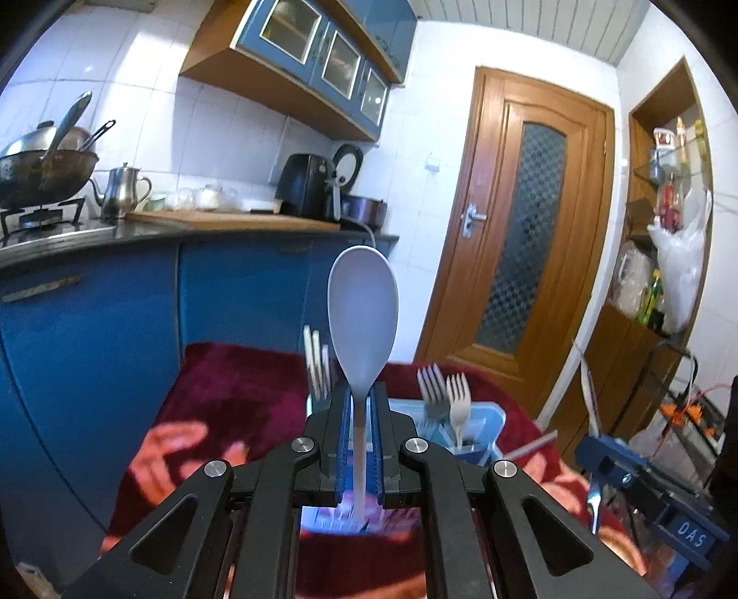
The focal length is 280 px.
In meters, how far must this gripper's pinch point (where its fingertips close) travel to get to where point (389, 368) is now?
0.398

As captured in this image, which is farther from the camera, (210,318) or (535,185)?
(535,185)

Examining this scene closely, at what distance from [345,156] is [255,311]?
104.9 centimetres

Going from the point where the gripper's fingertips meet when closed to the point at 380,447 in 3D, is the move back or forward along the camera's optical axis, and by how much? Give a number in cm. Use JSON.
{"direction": "back", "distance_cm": 4.8}

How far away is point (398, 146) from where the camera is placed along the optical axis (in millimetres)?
1396

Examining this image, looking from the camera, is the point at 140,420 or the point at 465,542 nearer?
the point at 465,542

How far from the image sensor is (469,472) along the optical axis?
71 millimetres

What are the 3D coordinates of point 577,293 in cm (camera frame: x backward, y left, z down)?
(-119.0, -113.8, -11.6)

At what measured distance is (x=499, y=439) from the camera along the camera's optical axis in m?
0.363

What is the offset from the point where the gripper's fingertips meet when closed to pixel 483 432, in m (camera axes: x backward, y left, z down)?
(-0.135, -0.129, 0.091)

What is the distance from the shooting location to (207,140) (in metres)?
0.816

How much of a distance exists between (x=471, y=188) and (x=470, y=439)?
136.3 centimetres

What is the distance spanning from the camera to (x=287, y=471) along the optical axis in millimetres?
68

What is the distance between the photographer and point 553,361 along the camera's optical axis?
4.315 feet

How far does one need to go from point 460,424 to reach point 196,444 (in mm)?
284

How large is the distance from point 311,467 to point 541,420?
1.794 meters

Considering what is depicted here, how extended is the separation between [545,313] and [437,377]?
1.378 meters

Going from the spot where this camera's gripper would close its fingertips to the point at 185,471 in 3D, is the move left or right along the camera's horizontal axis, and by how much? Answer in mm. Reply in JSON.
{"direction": "left", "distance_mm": 183}

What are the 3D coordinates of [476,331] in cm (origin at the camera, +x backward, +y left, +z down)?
(-146.0, -61.6, 8.6)

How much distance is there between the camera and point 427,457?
0.074m

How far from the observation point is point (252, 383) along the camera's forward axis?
0.390 meters

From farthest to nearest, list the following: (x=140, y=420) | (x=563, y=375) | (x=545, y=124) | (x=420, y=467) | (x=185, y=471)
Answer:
(x=563, y=375) → (x=545, y=124) → (x=140, y=420) → (x=185, y=471) → (x=420, y=467)

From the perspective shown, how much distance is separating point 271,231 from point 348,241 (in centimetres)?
47.5

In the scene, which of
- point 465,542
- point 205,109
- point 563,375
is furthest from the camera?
point 563,375

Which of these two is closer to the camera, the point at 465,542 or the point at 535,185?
the point at 465,542

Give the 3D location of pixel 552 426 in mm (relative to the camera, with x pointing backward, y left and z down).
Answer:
(-1219, -1039, 612)

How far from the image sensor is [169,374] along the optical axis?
1.609ft
